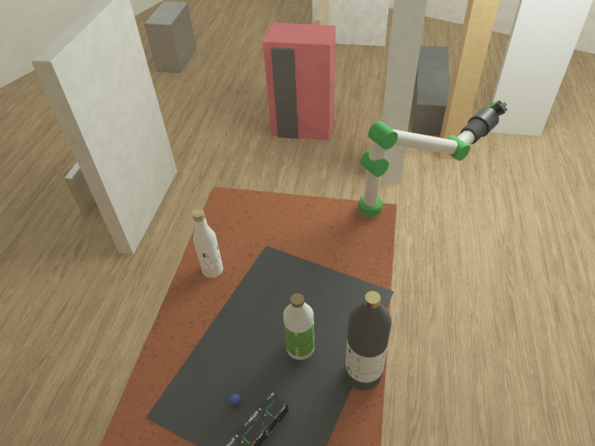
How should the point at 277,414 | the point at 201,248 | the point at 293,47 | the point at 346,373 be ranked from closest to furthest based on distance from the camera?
the point at 277,414, the point at 346,373, the point at 201,248, the point at 293,47

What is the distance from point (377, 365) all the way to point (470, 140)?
2.665ft

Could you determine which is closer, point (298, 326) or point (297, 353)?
point (298, 326)

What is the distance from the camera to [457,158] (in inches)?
60.15

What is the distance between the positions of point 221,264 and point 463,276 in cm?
140.3

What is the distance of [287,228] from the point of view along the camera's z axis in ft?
5.038

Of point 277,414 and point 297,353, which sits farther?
point 297,353

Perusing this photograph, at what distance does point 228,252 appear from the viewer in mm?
1479

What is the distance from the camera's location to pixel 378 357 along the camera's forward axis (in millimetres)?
1069

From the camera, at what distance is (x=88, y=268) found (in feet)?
8.203

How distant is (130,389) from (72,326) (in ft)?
4.079

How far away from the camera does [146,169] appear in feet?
8.483

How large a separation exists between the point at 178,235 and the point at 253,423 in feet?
5.508

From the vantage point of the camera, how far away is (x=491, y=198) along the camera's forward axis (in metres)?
2.737

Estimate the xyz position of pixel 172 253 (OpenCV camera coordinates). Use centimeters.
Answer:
(-63.3, 15.7, 254.7)

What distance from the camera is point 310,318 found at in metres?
1.132

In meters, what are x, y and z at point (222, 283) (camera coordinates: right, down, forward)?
(-0.209, 0.169, 1.400)

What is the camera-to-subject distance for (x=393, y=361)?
209.2 centimetres

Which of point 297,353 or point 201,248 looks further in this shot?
point 201,248

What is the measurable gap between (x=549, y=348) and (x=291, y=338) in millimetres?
1450

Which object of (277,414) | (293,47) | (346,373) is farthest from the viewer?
(293,47)

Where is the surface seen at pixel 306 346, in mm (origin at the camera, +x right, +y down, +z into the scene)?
(22, 292, 1190)

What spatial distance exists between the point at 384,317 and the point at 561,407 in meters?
1.364
